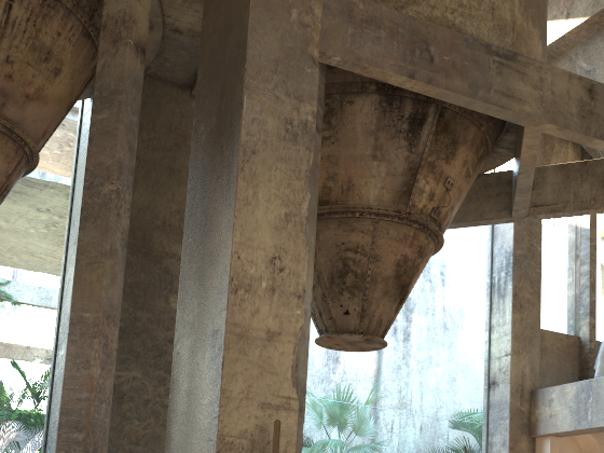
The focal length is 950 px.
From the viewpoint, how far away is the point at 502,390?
1456cm

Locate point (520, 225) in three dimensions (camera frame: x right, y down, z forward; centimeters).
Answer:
(343, 2, 1537)

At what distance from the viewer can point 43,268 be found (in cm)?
5225

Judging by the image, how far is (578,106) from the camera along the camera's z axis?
1032 cm

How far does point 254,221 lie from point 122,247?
1.67 meters

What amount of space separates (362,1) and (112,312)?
12.3 feet

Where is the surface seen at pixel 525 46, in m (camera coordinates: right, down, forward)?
(2.33, -1.83, 10.54)

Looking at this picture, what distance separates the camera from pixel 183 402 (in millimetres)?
7205

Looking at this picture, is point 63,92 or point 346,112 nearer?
point 63,92

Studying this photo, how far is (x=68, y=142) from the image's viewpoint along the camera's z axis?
49760 millimetres

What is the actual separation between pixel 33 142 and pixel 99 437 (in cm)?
313

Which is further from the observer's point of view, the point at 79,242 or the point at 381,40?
the point at 381,40

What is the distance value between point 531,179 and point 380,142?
2151 mm

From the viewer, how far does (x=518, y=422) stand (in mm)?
14293

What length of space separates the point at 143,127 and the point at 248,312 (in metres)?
4.57

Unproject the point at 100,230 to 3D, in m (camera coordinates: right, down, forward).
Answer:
(-1.71, 0.03, 8.09)

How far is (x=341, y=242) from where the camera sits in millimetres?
10388

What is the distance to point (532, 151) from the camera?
35.0ft

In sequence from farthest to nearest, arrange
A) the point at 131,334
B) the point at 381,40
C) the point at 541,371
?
the point at 541,371, the point at 131,334, the point at 381,40

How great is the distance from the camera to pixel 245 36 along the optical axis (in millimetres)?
7600

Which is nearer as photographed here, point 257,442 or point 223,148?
point 257,442

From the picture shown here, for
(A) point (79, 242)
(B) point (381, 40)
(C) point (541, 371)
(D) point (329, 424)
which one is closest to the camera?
(A) point (79, 242)

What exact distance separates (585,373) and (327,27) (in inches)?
334
